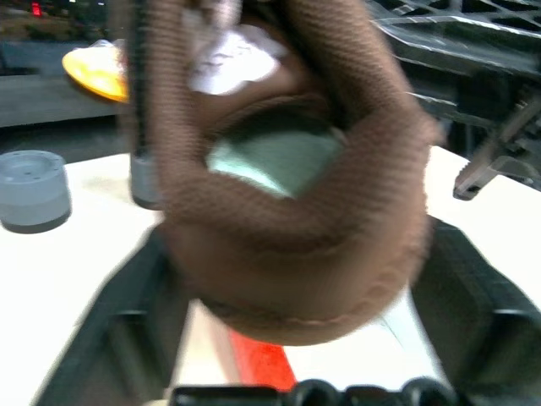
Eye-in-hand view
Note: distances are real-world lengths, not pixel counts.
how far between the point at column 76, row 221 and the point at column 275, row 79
approximately 0.317 meters
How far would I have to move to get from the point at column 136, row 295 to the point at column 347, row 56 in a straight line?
approximately 0.061 meters
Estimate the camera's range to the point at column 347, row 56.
approximately 0.062 meters
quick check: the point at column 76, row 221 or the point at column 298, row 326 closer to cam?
the point at column 298, row 326
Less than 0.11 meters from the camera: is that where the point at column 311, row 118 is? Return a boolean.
true
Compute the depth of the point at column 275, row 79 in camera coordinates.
approximately 0.070 meters
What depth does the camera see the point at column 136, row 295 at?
approximately 0.065 meters
